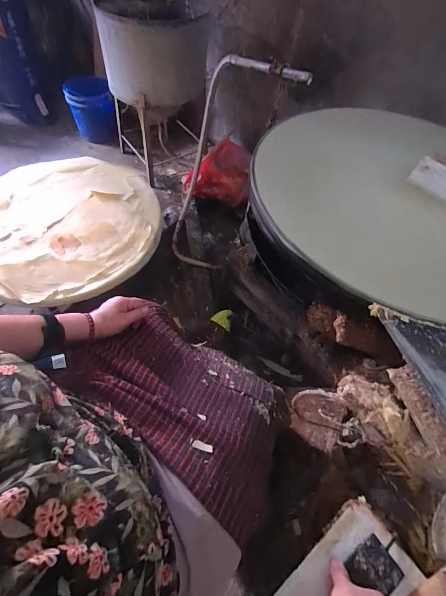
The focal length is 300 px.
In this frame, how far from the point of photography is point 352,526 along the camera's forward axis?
58.4cm

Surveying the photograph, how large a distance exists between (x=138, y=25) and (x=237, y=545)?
1491 millimetres

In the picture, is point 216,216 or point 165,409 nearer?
point 165,409

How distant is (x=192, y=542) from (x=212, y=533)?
3.0cm

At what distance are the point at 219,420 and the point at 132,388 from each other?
0.170m

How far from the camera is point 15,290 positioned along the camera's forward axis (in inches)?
36.39

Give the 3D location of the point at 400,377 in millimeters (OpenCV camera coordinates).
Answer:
(287, 128, 505)

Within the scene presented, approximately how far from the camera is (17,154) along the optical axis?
1.725 meters

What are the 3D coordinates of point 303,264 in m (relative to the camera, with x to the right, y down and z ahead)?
(0.159, -0.070, 0.600)

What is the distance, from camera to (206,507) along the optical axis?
45.5 centimetres

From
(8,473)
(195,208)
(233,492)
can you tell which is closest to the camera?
(8,473)

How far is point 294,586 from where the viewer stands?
1.723ft

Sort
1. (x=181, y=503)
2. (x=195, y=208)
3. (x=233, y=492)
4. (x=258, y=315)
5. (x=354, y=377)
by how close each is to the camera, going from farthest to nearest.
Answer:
1. (x=195, y=208)
2. (x=258, y=315)
3. (x=354, y=377)
4. (x=233, y=492)
5. (x=181, y=503)

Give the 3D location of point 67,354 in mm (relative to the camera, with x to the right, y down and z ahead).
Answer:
(-287, 102, 537)

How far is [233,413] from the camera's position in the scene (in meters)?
0.574

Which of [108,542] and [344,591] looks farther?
[344,591]

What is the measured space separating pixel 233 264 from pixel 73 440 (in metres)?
0.805

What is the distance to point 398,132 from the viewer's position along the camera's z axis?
0.805m

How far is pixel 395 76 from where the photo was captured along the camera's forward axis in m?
1.118

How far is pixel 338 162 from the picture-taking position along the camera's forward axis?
84.9 centimetres

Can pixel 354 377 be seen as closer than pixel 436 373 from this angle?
No

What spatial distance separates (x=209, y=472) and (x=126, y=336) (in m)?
0.319

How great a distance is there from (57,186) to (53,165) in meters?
0.159
